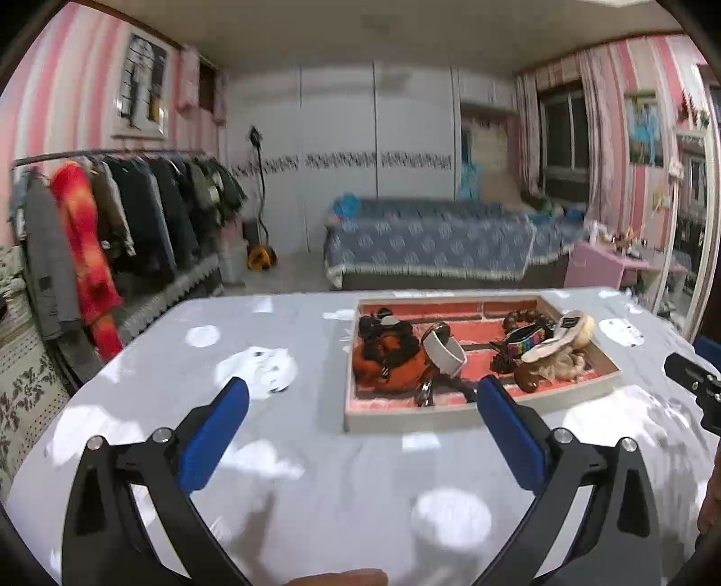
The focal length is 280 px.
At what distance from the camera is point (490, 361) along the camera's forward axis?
31.7cm

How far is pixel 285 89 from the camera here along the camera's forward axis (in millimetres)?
2661

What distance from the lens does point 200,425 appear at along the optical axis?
69 millimetres

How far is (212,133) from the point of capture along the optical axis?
2.612 meters

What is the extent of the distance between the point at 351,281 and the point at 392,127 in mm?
2458

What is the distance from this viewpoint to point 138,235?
43.55 inches

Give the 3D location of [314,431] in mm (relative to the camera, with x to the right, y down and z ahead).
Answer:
(-44, 128, 238)

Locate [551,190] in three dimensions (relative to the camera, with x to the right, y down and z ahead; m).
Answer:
(2.396, -1.321, 2.707)

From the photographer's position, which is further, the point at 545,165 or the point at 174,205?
the point at 545,165

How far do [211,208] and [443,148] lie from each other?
2772 millimetres

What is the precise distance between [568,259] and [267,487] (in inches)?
83.99

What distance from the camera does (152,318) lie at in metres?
1.351

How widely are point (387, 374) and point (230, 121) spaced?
381.3 cm

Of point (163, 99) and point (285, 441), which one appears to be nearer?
point (285, 441)

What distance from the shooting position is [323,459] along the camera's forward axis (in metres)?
0.208

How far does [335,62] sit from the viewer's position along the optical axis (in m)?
2.531

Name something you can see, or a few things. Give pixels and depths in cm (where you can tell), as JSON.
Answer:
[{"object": "clothes rack", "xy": [112, 211]}, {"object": "striped band", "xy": [525, 338]}, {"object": "bed", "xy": [432, 238], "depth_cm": 150.1}, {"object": "white bangle", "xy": [445, 349]}, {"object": "white-framed tray", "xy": [450, 421], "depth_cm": 22.8}]

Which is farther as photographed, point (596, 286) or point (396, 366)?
point (596, 286)
